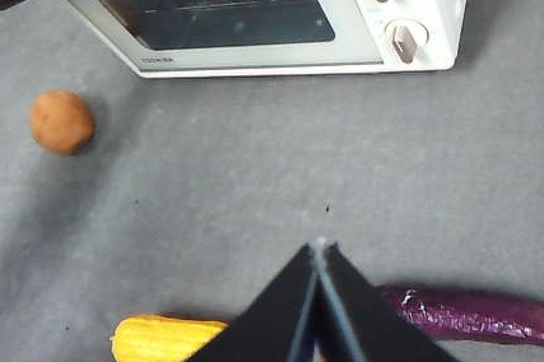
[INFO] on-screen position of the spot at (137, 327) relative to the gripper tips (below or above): below
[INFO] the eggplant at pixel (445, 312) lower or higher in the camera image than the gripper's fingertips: lower
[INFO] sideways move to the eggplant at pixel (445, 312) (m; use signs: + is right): 0.085
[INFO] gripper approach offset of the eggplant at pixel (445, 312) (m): 0.213
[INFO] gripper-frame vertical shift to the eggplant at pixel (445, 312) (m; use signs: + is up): -0.179
